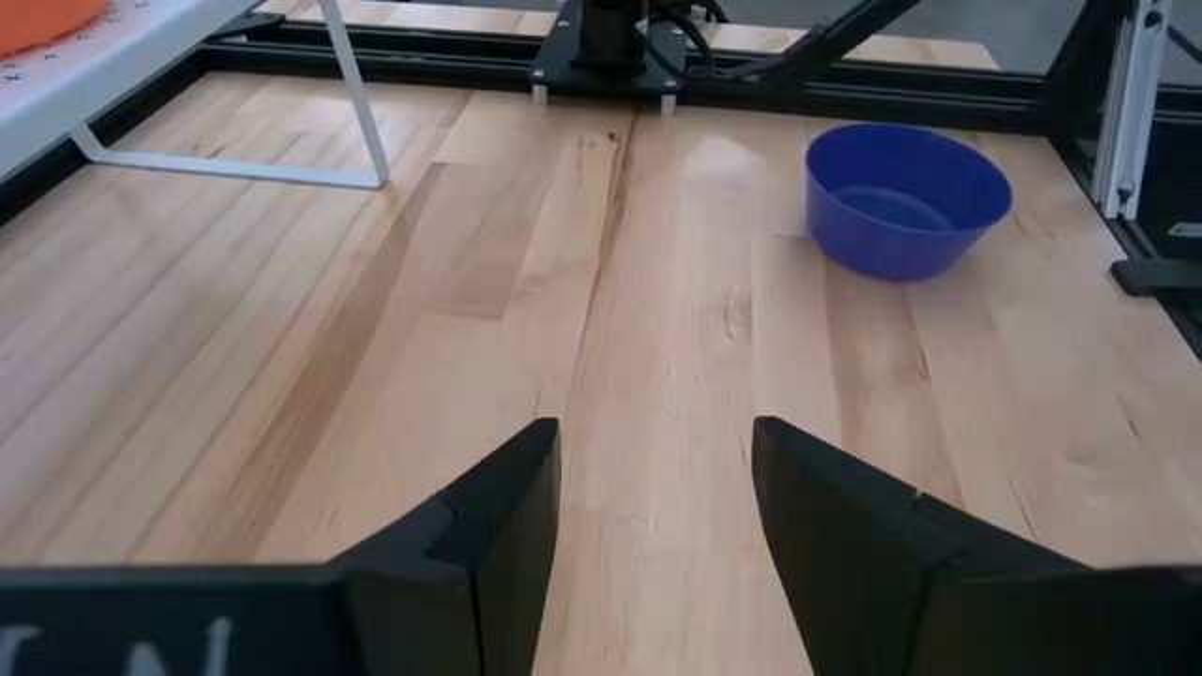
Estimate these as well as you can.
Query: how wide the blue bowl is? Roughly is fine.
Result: Width-wise, the blue bowl comes in at 11 centimetres.
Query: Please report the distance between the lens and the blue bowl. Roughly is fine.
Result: From where the picture was taken, the blue bowl is about 42 centimetres away.
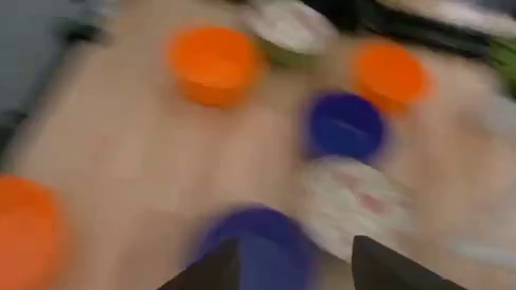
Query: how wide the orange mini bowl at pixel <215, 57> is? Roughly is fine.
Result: Width-wise, the orange mini bowl at pixel <215, 57> comes in at 12 centimetres.
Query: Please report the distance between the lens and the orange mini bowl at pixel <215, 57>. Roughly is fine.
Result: From where the picture was taken, the orange mini bowl at pixel <215, 57> is about 48 centimetres away.
